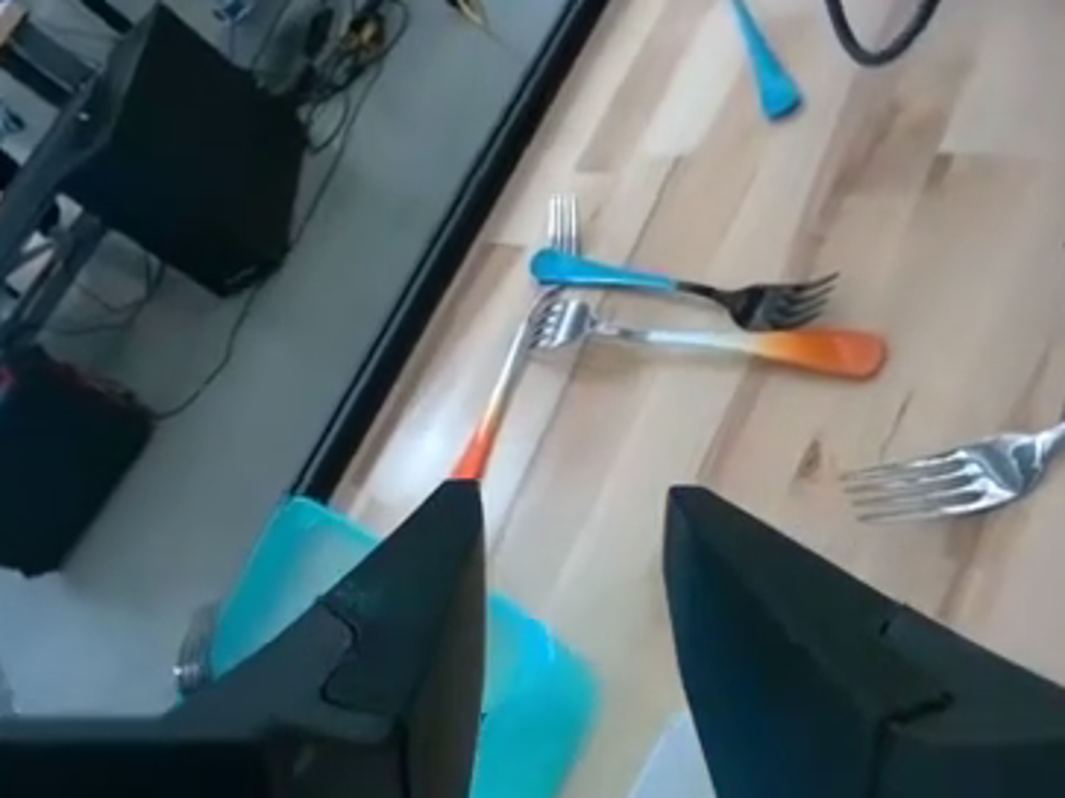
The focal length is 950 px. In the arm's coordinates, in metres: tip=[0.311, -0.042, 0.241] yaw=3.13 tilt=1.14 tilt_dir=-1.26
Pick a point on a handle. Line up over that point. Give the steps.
Handle: at (778, 86)
Spot straight below the gripper: below the image
Offset right in the image ≈ 0.004 m
Offset up in the image ≈ 0.372 m
Image right, in the arm's axes = (cos(yaw), sin(yaw)) = (cos(3.13), sin(3.13)) = (-1.000, 0.012)
Image up, in the arm's axes = (-sin(yaw), cos(yaw)) = (-0.012, -1.000)
Move = offset right × image right + offset up × image up = 0.004 × (-1.000, 0.012) + 0.372 × (-0.012, -1.000) = (-0.008, -0.372) m
Target = tip + move = (0.311, -0.042) + (-0.008, -0.372) = (0.303, -0.414) m
Length of the move = √((-0.008)² + (-0.372)²) = 0.372 m
Lined up before the move (within 0.02 m)? 0.372 ≥ 0.02, so no
